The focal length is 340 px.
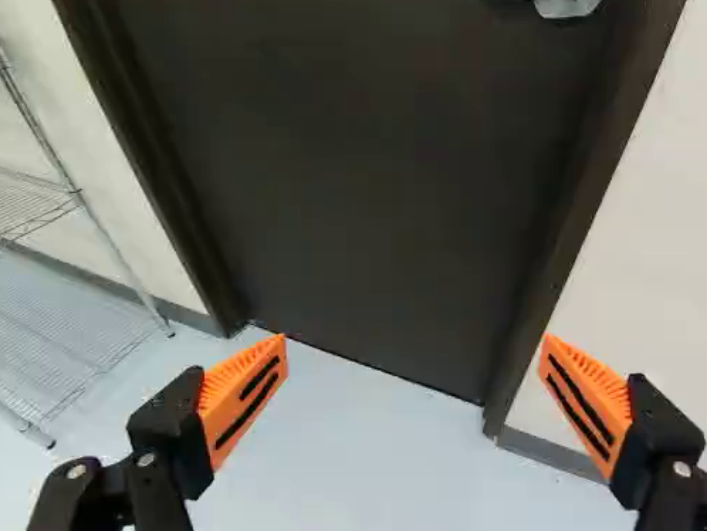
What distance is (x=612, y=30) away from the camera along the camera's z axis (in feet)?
1.160

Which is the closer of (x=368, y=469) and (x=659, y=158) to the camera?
(x=659, y=158)

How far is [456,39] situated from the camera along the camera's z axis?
0.441 meters

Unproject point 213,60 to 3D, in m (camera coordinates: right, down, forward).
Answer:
(-0.248, -0.370, 0.652)

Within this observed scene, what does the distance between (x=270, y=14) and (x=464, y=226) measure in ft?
1.528

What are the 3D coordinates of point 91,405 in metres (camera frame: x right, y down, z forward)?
(-0.687, 0.373, 0.997)

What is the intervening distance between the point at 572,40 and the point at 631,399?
0.459 metres

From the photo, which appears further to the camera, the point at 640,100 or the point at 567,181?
the point at 567,181

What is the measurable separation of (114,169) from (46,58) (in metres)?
0.236

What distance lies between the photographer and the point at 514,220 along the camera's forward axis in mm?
552

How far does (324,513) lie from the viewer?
72.4 centimetres

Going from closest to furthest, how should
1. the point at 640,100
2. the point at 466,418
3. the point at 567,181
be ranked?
the point at 640,100, the point at 567,181, the point at 466,418

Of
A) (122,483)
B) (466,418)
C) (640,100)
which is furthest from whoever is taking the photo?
(466,418)

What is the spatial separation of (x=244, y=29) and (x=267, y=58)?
0.176ft

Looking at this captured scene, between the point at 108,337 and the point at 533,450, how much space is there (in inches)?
50.53

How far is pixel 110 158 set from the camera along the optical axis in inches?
34.02

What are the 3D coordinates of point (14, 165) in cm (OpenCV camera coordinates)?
(-93.5, -27.9, 106.5)

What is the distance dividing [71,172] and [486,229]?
1051mm

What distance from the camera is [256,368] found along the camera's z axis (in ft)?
0.517

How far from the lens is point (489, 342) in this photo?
2.459ft

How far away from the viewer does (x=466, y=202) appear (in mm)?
577

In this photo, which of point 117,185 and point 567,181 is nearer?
point 567,181

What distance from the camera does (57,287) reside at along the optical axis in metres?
1.394
